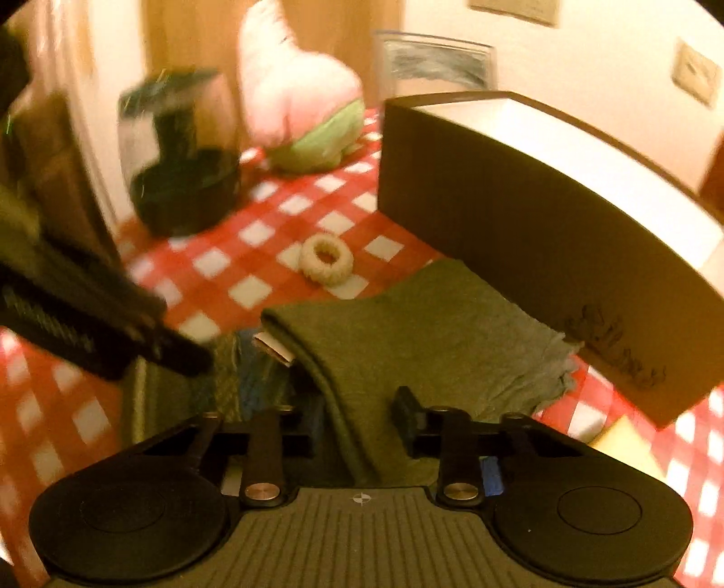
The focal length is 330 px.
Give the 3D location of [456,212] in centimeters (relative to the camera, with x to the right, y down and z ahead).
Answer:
(7.7, -8.1, 25.7)

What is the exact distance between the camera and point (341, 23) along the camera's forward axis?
15.96 inches

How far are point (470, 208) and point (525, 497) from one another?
0.756ft

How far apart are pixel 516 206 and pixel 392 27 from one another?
0.564 meters

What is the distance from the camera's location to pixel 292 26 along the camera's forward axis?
35.2 centimetres

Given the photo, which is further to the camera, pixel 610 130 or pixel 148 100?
pixel 610 130

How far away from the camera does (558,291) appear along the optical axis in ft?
0.707

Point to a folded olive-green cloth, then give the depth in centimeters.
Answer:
(407, 335), 21.3 centimeters

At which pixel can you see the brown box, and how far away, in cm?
(520, 213), 20.9 cm

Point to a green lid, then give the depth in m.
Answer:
(175,84), 0.199 m

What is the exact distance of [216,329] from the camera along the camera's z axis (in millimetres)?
236

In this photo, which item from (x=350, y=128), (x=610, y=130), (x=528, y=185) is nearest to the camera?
(x=528, y=185)

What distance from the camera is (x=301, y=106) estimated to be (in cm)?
30.5

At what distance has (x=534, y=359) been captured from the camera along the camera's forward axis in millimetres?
209

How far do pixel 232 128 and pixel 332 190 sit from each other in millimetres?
131

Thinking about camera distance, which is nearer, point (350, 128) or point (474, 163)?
point (474, 163)

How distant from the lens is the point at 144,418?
0.163 m

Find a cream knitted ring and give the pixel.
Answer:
[326,260]

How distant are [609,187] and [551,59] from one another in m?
0.283

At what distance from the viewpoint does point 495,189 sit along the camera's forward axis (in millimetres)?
215

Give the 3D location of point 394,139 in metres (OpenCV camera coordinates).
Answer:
(0.029, -0.149, 0.263)
